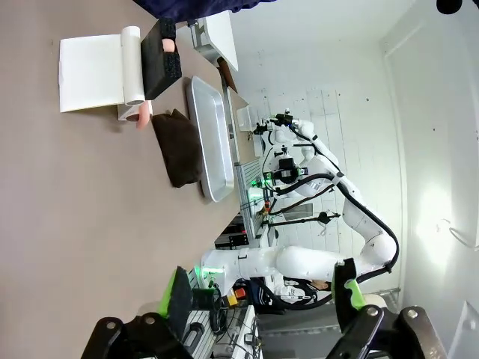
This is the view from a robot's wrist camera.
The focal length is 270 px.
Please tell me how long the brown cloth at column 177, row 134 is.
Physically, the brown cloth at column 177, row 134 is about 15.4 cm in length.
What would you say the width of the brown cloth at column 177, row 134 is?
Width-wise, the brown cloth at column 177, row 134 comes in at 8.4 cm.
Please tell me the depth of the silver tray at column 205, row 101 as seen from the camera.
Relative to the camera, the silver tray at column 205, row 101 sits at a depth of 84.6 cm.
